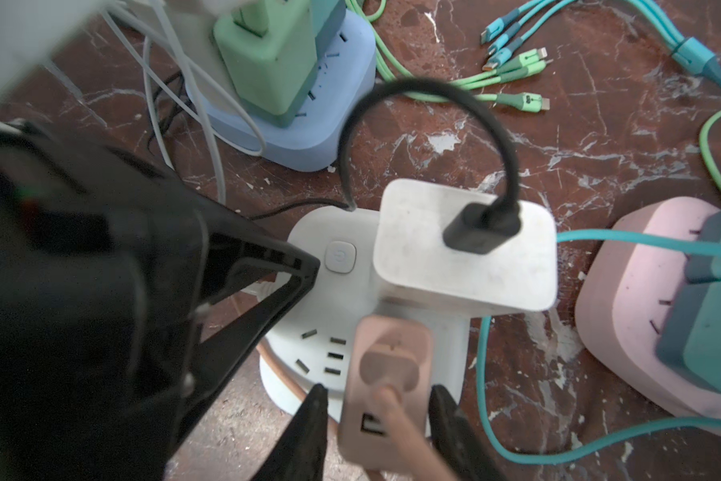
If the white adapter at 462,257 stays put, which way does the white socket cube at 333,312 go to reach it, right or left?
right
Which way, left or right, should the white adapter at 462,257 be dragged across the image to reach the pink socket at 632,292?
right
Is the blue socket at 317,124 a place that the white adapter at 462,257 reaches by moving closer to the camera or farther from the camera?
farther
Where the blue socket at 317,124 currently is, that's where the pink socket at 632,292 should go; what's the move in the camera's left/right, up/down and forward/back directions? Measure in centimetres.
16.3 to the left, 8.5 up, 1.6 forward
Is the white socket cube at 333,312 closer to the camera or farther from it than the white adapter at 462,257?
farther
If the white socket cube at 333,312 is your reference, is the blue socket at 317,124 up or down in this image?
up
